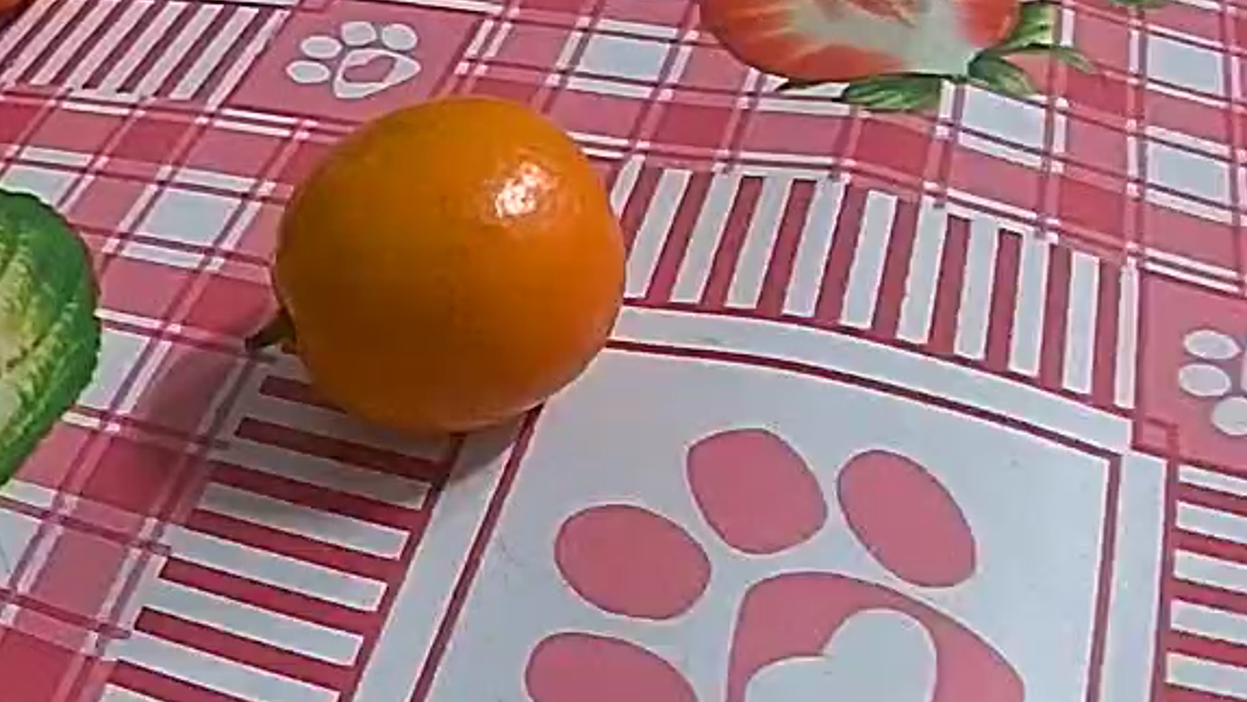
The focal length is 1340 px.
the orange located at x=450, y=259 width, estimated - 4 cm.
the orange located at x=450, y=259 camera distance - 12 cm.
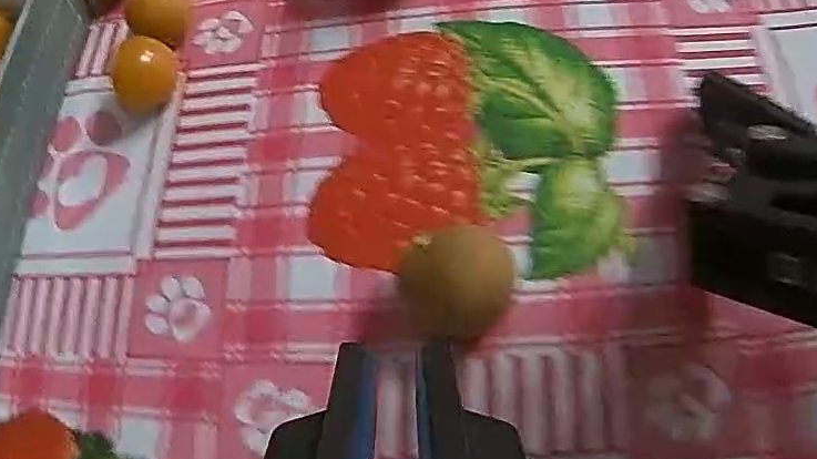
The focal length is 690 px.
the small brown-green fruit located at x=457, y=281 width, estimated - 3 cm.
the small brown-green fruit located at x=457, y=281 camera distance - 15 cm.
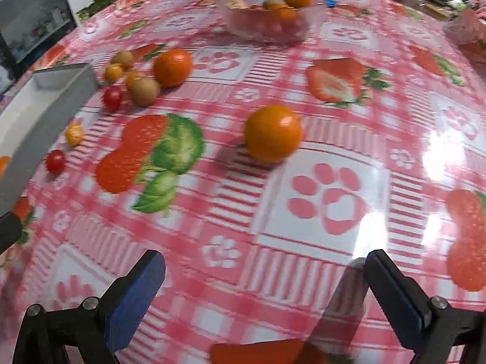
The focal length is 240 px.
the single orange located at x=273, y=133 width, estimated - 4 cm.
the single orange located at x=273, y=133 camera distance - 13 cm.
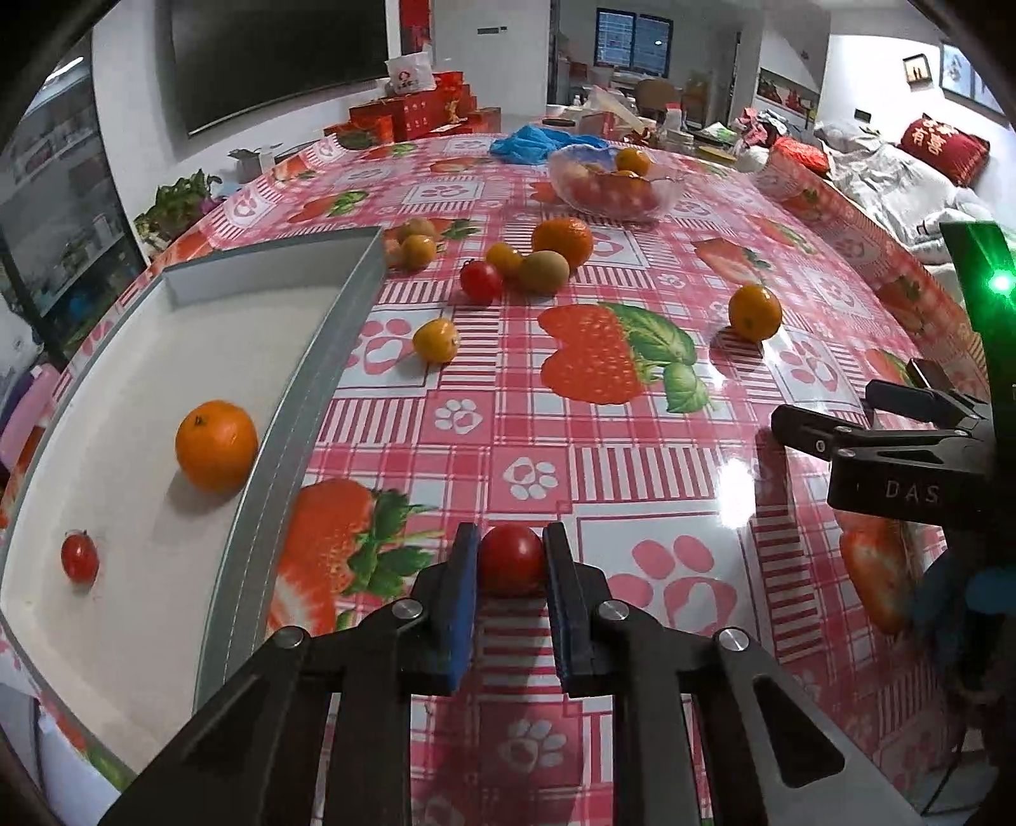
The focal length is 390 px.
the yellow tomato located at x=435, y=340 camera distance - 17 cm.
